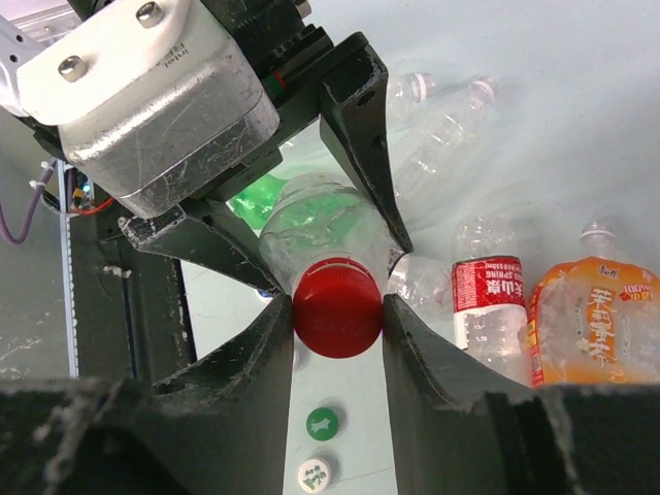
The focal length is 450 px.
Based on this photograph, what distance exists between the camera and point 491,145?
1.670ft

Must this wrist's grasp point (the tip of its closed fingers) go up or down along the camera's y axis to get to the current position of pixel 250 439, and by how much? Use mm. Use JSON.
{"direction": "down", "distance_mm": 17}

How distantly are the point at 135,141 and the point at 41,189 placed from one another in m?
0.561

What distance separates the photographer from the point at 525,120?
51.6cm

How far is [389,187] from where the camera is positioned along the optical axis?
20.4 cm

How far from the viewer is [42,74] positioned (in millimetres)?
99

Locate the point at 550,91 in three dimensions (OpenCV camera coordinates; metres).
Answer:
(0.266, -0.189, 0.527)

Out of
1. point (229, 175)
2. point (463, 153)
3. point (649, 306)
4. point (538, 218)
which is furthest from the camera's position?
point (463, 153)

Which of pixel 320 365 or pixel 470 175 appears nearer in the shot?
pixel 320 365

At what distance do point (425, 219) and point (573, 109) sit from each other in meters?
0.227

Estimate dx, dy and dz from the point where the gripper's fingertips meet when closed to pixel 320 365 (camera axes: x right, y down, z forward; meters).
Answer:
(-0.012, 0.100, 0.297)

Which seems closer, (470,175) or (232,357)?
(232,357)

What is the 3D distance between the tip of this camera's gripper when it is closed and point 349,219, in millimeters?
52

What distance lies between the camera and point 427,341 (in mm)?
97

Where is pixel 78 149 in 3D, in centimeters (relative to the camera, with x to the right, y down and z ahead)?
(-4.9, -1.9, 8.7)

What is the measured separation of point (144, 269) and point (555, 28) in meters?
0.586

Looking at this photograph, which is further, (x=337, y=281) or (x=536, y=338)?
(x=536, y=338)

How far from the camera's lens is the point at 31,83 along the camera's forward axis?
0.324 feet

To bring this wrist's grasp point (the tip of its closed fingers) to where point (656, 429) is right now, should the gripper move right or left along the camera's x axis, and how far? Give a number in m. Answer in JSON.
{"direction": "right", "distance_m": 0.021}

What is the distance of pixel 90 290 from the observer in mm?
499

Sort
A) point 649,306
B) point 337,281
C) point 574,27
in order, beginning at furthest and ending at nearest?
point 574,27, point 649,306, point 337,281

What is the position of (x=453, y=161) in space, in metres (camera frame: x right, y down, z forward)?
(0.142, -0.099, 0.507)

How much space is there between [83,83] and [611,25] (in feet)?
2.179

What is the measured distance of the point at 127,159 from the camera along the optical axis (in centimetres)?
9.1

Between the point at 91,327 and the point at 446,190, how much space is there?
41.7 centimetres

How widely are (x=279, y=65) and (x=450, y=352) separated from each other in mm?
106

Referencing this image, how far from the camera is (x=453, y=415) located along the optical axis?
0.051m
